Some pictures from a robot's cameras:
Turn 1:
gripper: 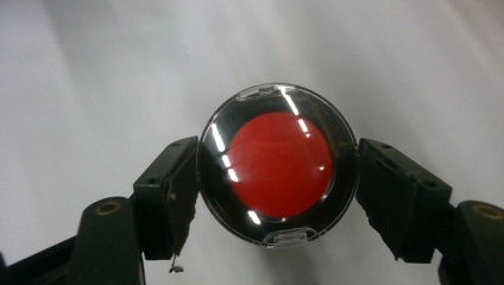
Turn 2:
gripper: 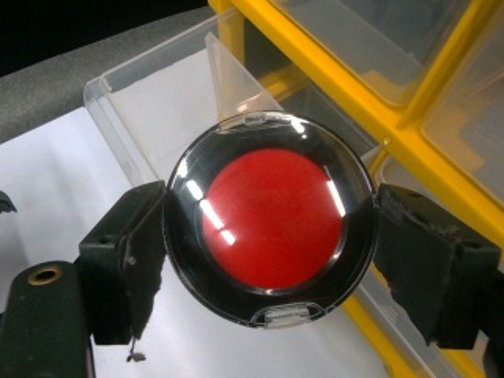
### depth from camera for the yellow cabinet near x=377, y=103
14.5 centimetres.

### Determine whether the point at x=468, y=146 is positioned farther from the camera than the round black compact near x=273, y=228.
Yes.

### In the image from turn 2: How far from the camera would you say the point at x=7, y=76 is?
122.1 centimetres.

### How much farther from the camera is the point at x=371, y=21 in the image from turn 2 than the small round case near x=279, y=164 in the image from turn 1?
4.8 centimetres.

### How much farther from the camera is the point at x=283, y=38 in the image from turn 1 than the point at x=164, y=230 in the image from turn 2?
7.9 centimetres.

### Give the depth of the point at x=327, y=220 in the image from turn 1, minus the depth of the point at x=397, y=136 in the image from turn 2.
-5.7 centimetres.

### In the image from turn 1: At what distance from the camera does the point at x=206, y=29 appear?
16.7 centimetres.

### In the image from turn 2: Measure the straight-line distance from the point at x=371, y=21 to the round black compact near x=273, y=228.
9.6 centimetres.

